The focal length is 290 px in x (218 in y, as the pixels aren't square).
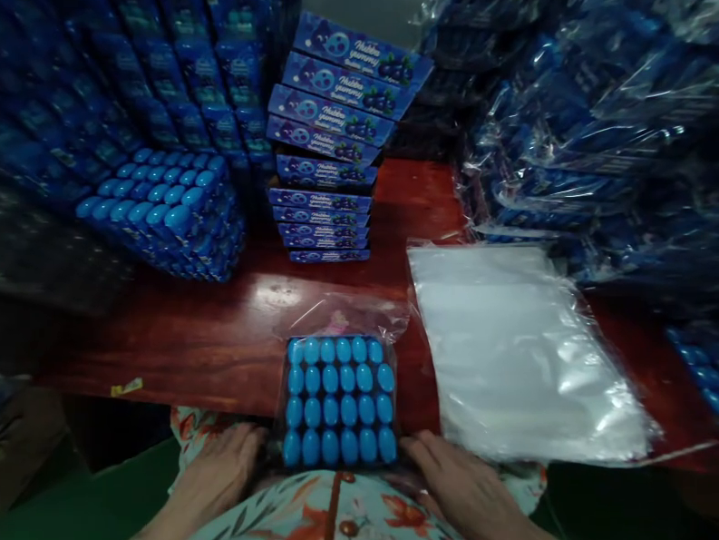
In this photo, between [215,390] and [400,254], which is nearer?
[215,390]

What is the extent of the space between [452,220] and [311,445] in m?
0.538

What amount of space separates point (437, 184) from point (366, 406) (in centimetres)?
59.2

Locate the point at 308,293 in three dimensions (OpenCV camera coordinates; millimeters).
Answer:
(-86, 49, 467)

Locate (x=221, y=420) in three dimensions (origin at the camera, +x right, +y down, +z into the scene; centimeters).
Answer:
(-22.6, 32.5, 45.1)

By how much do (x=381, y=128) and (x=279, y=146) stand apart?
0.142 metres

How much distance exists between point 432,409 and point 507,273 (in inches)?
11.88

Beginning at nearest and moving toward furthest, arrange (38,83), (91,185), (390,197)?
1. (38,83)
2. (91,185)
3. (390,197)

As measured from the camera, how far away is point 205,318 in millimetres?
419

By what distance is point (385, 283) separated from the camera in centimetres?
50.2

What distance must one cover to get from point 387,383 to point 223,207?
0.362 metres

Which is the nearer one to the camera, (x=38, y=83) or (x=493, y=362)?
(x=38, y=83)

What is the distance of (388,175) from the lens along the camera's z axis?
0.685 metres

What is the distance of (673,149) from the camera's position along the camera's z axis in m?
0.346

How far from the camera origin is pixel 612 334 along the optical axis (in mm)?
522

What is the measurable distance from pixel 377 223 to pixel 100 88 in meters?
0.474

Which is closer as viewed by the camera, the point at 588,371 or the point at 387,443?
the point at 387,443

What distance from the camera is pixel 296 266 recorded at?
0.494m

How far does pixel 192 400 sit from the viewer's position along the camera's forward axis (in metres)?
0.363

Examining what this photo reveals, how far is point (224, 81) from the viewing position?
26.1cm

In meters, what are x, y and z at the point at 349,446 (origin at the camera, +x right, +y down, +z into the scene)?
(-0.012, 0.238, 0.305)

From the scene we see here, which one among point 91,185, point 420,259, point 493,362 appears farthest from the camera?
point 420,259

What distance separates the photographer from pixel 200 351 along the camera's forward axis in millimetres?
389
